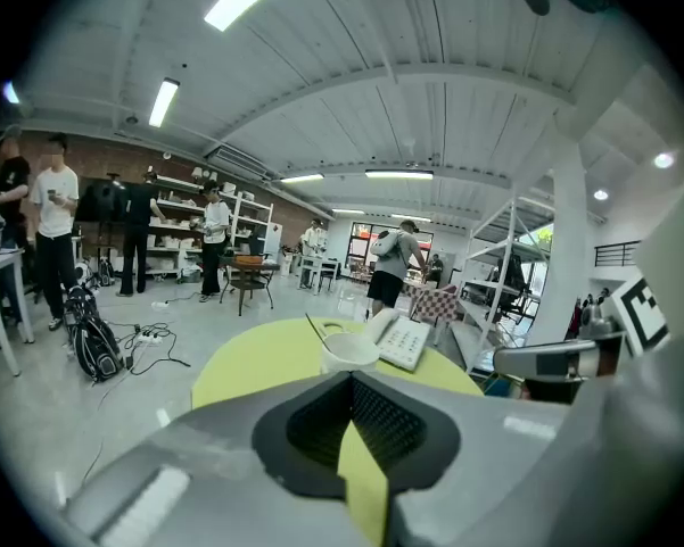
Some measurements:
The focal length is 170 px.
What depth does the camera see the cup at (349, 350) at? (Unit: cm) Around 28.6 centimeters.
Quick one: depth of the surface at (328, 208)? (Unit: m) Around 5.105 meters.
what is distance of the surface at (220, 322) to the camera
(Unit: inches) Around 61.3 inches.
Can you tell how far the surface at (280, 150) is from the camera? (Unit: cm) Around 286.0 centimeters.
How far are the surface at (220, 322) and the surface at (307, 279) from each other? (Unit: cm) Around 231.1 centimeters.
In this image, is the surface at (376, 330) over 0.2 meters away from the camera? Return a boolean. True
